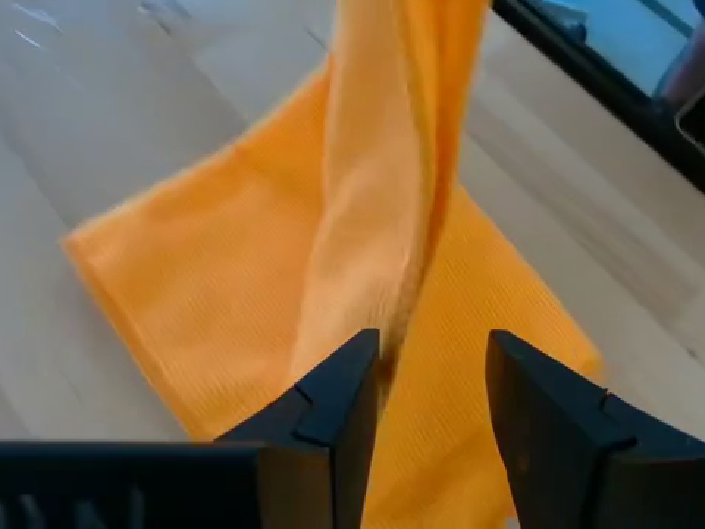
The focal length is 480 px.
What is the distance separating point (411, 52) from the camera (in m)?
0.114

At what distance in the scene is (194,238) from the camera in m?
0.218

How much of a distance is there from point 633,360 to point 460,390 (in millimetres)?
89

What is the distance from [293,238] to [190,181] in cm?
5.5

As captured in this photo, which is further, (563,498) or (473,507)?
(473,507)

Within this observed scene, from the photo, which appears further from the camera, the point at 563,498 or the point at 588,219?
the point at 588,219

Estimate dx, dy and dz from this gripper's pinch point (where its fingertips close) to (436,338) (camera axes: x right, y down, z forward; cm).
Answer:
(1.7, 1.2, 9.4)

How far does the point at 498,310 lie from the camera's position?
0.208 meters

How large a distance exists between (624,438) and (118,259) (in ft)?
0.675

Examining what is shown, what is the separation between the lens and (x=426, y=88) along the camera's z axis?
114 millimetres

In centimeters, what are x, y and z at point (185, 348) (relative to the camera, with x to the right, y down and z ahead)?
(-6.7, 3.4, 19.9)

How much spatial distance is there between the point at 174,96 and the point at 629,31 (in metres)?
0.291

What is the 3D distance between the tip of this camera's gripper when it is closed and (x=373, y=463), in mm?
90

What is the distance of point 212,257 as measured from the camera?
0.709 ft

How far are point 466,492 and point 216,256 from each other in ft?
0.470

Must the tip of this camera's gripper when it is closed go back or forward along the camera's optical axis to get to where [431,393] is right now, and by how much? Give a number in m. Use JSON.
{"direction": "forward", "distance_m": 0.083}

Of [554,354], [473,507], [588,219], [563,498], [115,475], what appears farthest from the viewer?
[588,219]

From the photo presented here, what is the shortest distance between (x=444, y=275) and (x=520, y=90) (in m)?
0.145

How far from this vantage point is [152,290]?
0.678 feet

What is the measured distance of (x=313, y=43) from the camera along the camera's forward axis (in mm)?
288

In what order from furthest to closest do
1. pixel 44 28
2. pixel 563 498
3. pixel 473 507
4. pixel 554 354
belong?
1. pixel 44 28
2. pixel 554 354
3. pixel 473 507
4. pixel 563 498

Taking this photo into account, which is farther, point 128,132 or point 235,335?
point 128,132

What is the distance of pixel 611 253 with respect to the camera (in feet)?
0.772

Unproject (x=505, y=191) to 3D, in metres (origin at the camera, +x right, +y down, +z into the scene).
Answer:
(0.082, -0.039, 0.248)

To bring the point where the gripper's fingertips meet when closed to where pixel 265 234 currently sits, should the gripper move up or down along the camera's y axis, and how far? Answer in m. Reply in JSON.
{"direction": "up", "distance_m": 0.034}

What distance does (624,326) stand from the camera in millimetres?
217

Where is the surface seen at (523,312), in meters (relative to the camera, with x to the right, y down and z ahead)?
(0.077, 0.022, 0.208)
